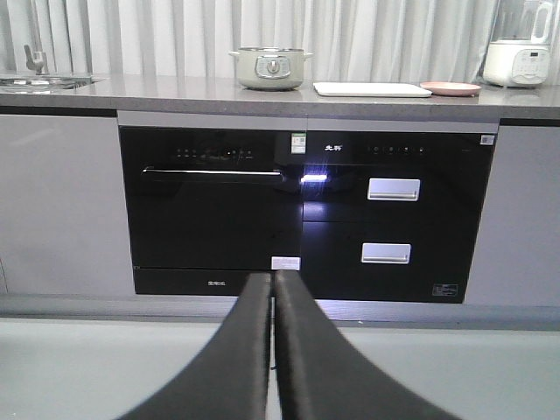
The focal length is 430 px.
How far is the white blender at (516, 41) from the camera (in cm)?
172.8
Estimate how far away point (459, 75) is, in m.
1.886
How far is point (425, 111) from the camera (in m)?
1.309
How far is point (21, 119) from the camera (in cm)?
133.9
